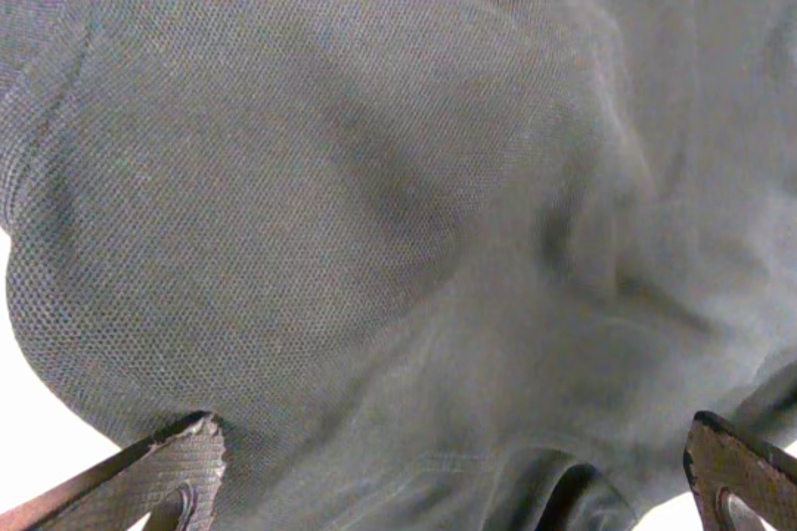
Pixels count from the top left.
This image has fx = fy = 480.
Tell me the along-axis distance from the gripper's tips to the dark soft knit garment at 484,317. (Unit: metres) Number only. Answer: 0.080
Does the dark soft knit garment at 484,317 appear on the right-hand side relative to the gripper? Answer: yes
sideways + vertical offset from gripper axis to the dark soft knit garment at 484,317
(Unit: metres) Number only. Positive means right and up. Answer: 0.010, -0.023
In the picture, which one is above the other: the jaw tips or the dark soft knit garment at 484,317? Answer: the dark soft knit garment at 484,317
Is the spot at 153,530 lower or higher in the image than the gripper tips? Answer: lower
